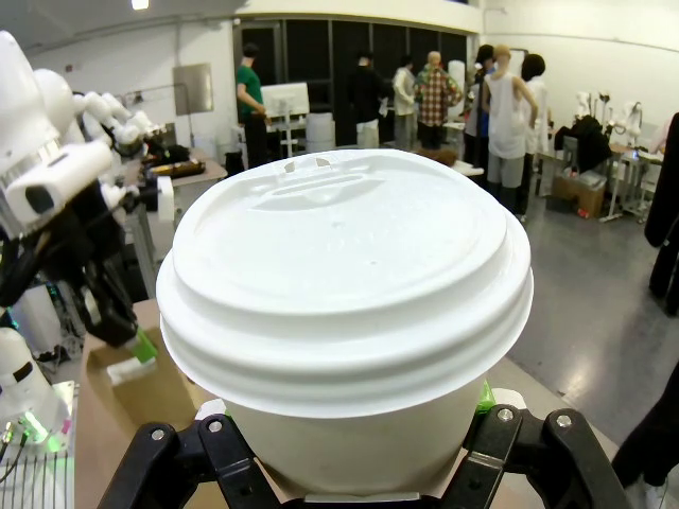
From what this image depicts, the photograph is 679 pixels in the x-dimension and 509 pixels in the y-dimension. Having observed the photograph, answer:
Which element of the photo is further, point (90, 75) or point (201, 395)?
point (90, 75)

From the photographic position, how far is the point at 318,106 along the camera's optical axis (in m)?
6.211

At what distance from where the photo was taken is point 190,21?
4932 mm

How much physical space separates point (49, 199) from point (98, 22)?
615.3 cm

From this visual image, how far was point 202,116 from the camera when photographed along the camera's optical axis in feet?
18.557

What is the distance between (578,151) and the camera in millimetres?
3513

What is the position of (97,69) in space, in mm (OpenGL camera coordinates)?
(-3776, 3008, -4619)

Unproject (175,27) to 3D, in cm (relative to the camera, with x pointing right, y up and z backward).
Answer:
(-257.6, 369.7, -487.3)

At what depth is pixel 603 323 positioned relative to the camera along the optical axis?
210.0 centimetres

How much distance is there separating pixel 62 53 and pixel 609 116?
312.61 inches

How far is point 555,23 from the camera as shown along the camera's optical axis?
495.0cm

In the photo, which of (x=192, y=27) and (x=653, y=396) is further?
(x=192, y=27)

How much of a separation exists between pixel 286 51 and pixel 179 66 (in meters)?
1.765

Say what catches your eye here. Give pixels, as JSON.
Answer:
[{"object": "cup", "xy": [345, 287]}]

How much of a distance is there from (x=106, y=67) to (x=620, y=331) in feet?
22.938

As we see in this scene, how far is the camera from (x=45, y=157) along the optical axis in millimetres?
236

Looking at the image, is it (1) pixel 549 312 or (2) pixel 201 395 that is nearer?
(2) pixel 201 395

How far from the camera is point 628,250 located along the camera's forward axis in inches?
118.39
